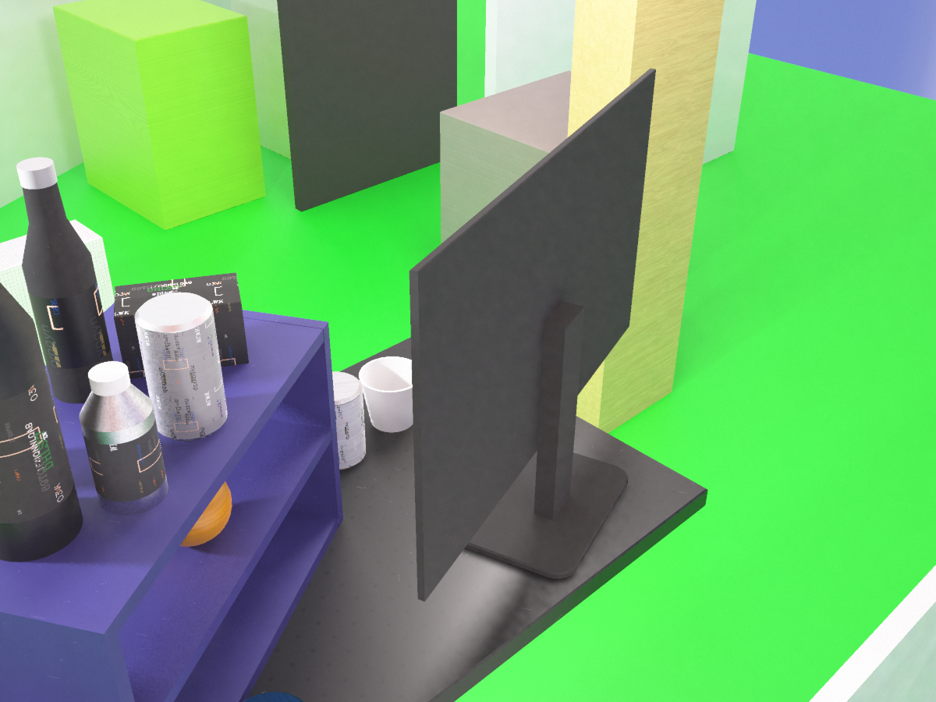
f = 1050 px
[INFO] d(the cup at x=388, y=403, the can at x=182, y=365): 51.2 centimeters
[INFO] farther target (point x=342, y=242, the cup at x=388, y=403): Point x=342, y=242
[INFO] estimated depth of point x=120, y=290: 104.2 centimeters
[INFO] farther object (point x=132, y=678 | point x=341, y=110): Point x=341, y=110
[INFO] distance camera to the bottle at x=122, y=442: 83.1 centimeters
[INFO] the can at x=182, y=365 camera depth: 90.7 centimeters
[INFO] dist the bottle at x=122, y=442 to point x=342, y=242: 289.3 centimeters
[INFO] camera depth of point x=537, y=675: 208.4 centimeters
